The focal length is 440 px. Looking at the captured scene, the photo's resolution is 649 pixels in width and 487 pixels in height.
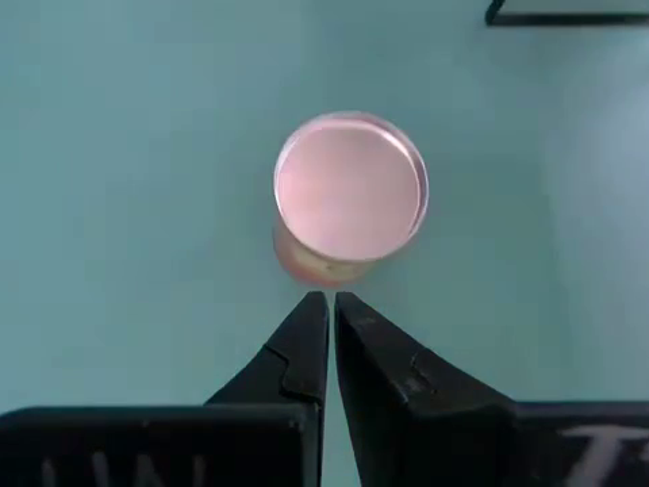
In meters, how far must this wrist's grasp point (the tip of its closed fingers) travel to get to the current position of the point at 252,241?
0.177

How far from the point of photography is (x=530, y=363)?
0.283 meters

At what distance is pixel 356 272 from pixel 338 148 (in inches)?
2.30

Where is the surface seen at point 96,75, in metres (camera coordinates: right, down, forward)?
(-0.155, -0.115, 0.289)

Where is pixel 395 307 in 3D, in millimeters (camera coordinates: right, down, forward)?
(44, 40, 280)

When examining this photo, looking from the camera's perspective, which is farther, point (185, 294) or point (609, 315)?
point (609, 315)

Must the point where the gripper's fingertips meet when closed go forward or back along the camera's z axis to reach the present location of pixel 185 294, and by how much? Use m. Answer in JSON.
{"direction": "forward", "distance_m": 0.156}

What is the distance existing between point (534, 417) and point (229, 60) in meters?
0.314

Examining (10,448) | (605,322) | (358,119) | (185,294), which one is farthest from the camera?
(605,322)

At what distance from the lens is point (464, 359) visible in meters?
0.278

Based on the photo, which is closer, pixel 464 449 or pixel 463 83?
pixel 464 449

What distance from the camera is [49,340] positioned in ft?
0.817

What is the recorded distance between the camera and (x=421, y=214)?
0.193 meters

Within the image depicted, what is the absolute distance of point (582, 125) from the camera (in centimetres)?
32.6

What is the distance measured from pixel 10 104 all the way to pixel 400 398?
32.8 cm

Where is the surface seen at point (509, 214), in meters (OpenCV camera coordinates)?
(0.123, -0.020, 0.304)

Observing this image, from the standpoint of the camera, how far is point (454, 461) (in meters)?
0.045

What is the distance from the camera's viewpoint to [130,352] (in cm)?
25.4

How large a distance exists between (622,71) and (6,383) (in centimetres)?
46.6

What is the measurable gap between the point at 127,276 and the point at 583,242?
0.976 feet

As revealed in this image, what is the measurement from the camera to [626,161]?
0.323 meters

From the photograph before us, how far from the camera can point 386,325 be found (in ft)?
0.284

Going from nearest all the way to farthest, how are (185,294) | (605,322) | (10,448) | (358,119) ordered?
(10,448) → (358,119) → (185,294) → (605,322)

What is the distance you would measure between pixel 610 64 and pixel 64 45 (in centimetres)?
39.6

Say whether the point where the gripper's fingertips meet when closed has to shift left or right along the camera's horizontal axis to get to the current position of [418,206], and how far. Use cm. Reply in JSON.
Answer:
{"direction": "right", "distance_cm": 3.7}

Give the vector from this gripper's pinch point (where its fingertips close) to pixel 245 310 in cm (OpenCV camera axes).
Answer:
(-5.2, 2.3, 15.8)
